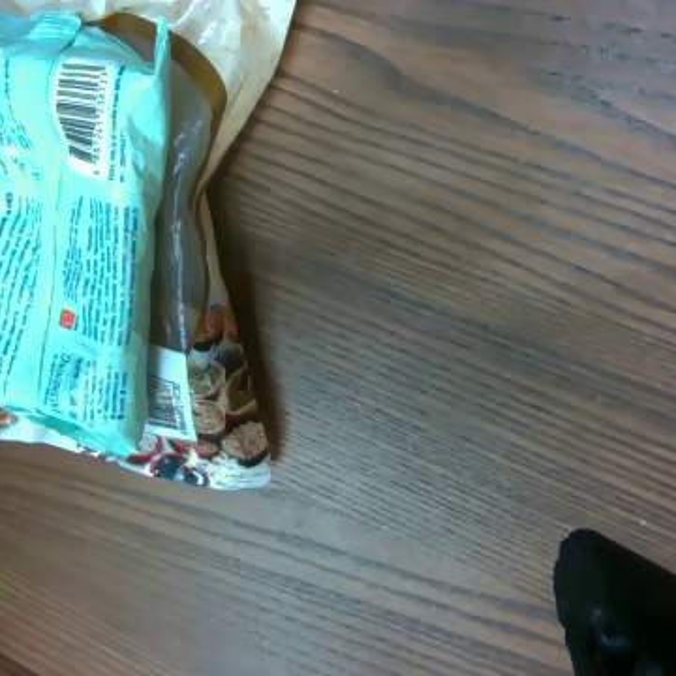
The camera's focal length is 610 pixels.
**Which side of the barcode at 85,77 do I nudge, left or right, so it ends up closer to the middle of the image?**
Left

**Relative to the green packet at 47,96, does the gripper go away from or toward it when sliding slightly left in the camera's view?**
Toward

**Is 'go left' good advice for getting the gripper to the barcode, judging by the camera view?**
Yes

